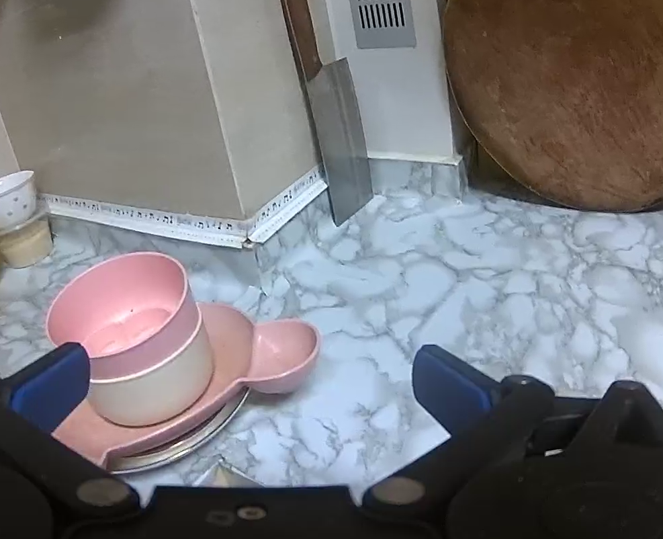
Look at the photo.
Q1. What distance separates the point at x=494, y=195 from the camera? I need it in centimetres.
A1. 63.1 centimetres

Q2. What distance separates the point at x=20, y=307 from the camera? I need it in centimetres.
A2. 55.0 centimetres

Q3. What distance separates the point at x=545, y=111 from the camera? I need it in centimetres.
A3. 51.3 centimetres

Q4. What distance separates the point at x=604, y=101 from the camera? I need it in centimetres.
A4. 47.8 centimetres

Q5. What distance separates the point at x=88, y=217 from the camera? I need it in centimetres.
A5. 62.8 centimetres

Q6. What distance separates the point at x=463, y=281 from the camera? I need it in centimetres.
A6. 48.9 centimetres

